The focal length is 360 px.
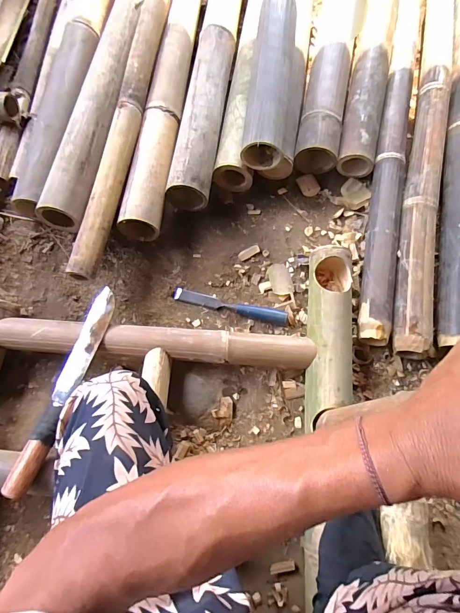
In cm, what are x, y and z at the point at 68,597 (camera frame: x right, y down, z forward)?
(-8.6, 15.5, 19.1)

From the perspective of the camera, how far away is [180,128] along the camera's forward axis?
739 millimetres

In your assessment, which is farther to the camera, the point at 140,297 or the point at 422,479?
the point at 140,297

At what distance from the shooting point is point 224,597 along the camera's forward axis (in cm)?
39.6

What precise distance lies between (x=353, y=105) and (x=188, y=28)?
425 mm

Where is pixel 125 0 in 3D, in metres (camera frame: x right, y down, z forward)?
(-0.236, -0.692, 0.812)

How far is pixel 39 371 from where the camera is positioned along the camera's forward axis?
2.212ft

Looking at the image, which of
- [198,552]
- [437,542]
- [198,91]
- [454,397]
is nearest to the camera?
[454,397]

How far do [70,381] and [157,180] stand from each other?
400 millimetres

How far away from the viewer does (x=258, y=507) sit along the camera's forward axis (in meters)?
0.196

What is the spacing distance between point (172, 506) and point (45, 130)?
31.32 inches

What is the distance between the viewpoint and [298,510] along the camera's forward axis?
0.622ft

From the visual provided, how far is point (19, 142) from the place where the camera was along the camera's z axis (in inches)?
30.94

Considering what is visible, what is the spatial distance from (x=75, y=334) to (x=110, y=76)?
53.5 centimetres

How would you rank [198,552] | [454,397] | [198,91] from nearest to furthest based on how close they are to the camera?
[454,397] → [198,552] → [198,91]

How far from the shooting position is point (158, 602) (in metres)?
0.382

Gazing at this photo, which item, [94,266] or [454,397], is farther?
[94,266]

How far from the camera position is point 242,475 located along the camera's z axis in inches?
8.18

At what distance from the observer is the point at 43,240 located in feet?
2.467

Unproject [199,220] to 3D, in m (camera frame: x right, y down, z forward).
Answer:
(-0.064, -0.183, 0.765)

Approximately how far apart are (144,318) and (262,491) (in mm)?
555

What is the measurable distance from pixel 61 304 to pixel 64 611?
2.013ft

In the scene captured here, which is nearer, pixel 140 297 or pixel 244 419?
pixel 244 419
